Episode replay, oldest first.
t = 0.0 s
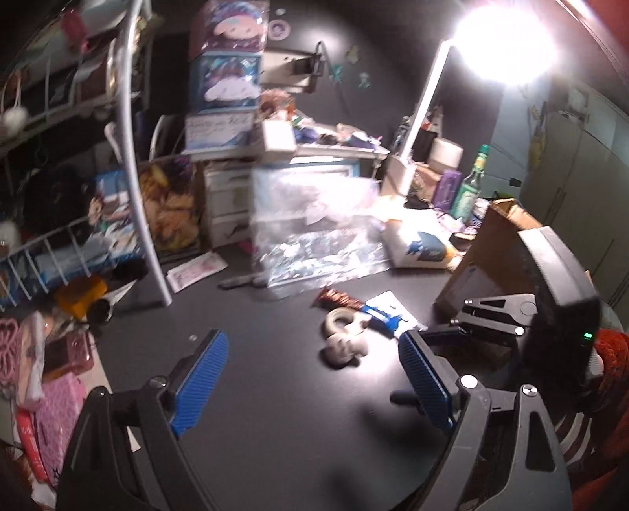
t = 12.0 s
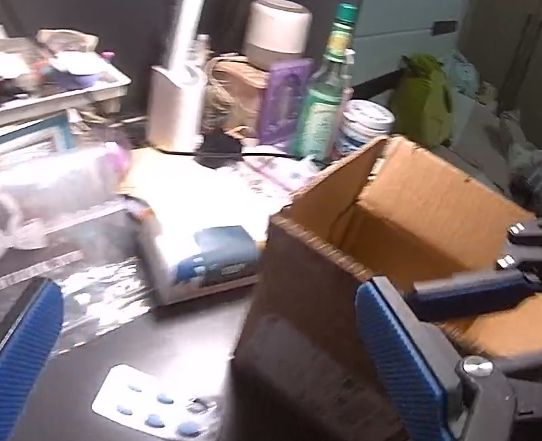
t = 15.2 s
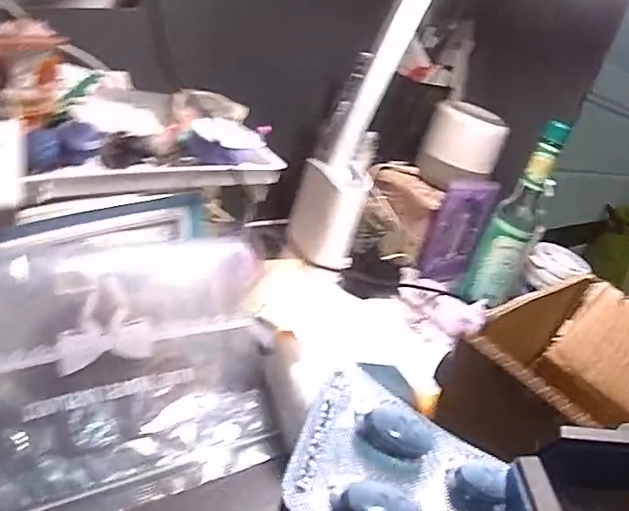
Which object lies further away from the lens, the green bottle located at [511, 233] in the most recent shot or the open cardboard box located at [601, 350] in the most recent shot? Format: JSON {"answer": "green bottle"}
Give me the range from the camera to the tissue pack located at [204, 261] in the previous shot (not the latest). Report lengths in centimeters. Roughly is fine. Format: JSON {"answer_cm": 36}
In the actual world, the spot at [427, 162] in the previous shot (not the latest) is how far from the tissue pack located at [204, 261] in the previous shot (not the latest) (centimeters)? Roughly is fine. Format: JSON {"answer_cm": 21}
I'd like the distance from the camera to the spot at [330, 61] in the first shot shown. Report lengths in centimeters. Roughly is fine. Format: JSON {"answer_cm": 38}
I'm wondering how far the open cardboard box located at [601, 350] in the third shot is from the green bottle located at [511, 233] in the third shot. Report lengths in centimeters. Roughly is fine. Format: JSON {"answer_cm": 21}
